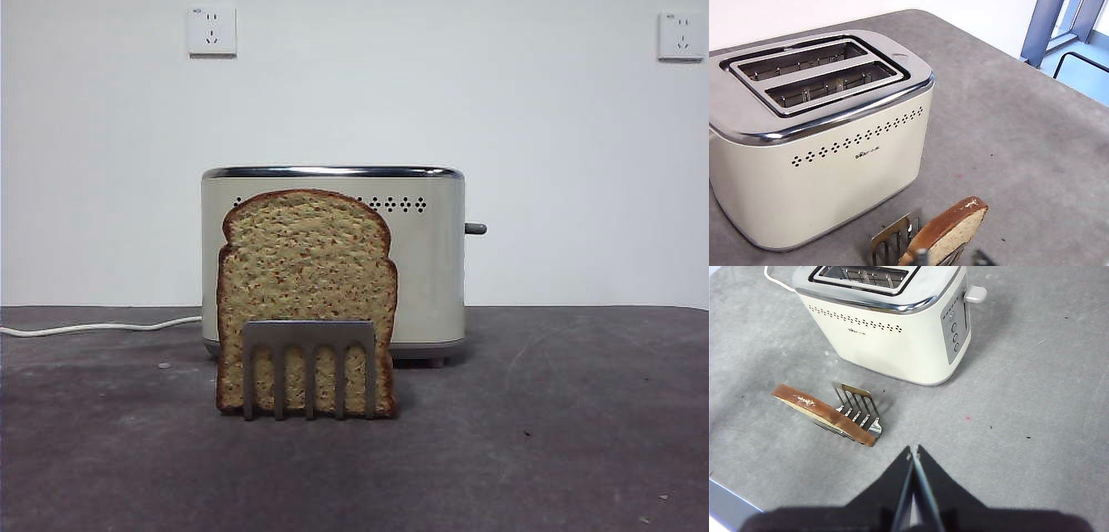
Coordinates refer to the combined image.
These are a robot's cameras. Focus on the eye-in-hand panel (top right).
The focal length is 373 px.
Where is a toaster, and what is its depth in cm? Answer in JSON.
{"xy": [804, 154], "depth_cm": 34.9}
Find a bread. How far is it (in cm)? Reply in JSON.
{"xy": [950, 227], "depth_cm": 33.6}
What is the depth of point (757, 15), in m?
0.755
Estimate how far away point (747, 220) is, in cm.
39.5
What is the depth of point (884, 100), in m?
0.390
